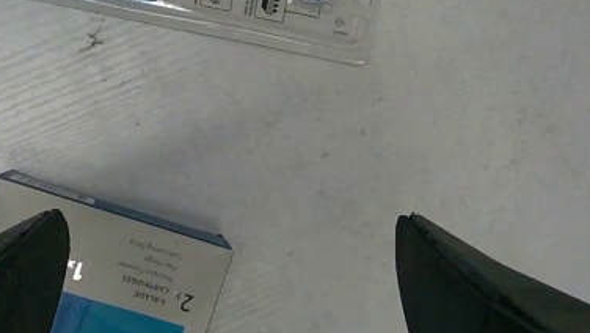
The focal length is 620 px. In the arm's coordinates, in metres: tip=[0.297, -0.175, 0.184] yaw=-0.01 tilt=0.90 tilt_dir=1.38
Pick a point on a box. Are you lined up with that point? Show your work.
Box: pixel (148, 275)
Where the gripper would land if lowered vertically: (177, 184)
Gap right in the image ≈ -0.016 m
Gap up in the image ≈ -0.039 m
Image right, in the arm's axes = (cos(yaw), sin(yaw)) = (cos(-0.01), sin(-0.01)) = (1.000, -0.010)
Image up, in the arm's axes = (-sin(yaw), cos(yaw)) = (0.010, 1.000)
Move = gap right × image right + gap up × image up = -0.016 × (1.000, -0.010) + (-0.039) × (0.010, 1.000) = (-0.016, -0.039) m
Target = tip + move = (0.297, -0.175) + (-0.016, -0.039) = (0.281, -0.214) m
Distance to move = √((-0.016)² + (-0.039)²) = 0.042 m
Lined up (within 0.02 m)? 0.042 ≥ 0.02, so no
